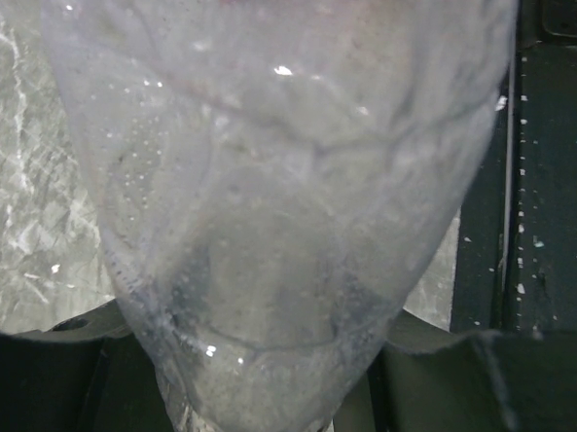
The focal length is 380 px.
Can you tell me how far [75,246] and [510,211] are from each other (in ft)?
0.962

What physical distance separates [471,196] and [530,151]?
0.054m

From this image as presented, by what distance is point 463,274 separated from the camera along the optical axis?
0.775ft

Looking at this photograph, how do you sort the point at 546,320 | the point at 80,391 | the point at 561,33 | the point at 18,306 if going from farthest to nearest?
the point at 561,33, the point at 18,306, the point at 546,320, the point at 80,391

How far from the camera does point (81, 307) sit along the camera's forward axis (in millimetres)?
242

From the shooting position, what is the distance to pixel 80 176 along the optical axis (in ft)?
0.918

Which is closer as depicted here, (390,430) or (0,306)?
(390,430)

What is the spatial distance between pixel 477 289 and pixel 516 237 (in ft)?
0.139

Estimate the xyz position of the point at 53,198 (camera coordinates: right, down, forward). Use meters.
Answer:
(-0.173, -0.013, 0.274)

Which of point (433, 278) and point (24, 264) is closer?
point (433, 278)

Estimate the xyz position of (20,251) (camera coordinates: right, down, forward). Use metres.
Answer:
(-0.187, 0.025, 0.260)

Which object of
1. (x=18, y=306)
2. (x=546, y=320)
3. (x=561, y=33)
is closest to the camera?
(x=546, y=320)

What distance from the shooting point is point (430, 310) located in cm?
22.7

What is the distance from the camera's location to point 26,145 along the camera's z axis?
0.295m

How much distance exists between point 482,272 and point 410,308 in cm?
5.1

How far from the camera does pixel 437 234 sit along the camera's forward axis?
0.254m

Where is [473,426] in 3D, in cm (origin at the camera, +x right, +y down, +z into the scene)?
(1.9, 2.2, 3.9)

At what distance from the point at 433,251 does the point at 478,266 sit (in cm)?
2.8

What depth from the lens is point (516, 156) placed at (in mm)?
263

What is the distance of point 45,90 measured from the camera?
316 mm

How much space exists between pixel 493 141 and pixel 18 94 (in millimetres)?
382

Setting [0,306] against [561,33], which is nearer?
[0,306]

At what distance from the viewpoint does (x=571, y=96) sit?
274mm
